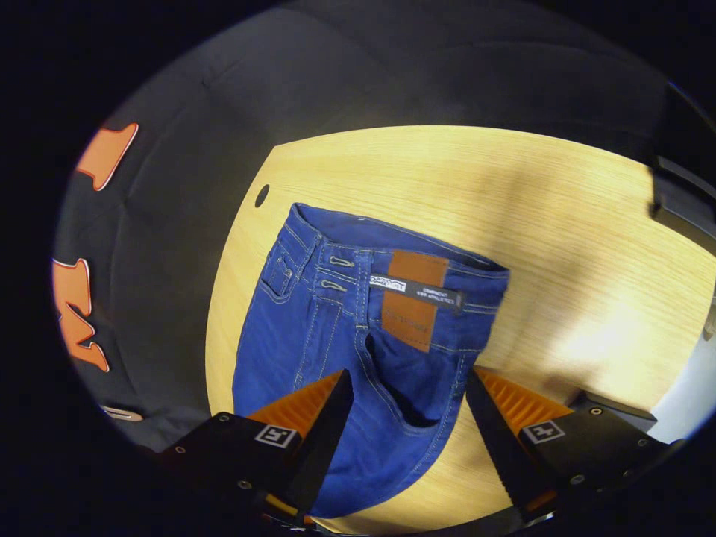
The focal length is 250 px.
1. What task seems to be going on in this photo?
Handling a garment with a gripper
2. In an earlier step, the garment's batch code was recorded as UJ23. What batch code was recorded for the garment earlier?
The batch code recorded earlier was UJ23.
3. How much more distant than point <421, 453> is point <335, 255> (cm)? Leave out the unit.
7.9
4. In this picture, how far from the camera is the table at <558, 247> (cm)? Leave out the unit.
10.1
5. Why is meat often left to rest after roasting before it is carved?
Resting helps the meat keep more of its juices when it is cut.
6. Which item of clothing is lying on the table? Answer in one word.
Jeans
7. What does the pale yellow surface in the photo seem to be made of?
Light-coloured wood
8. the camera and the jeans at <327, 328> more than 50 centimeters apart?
no
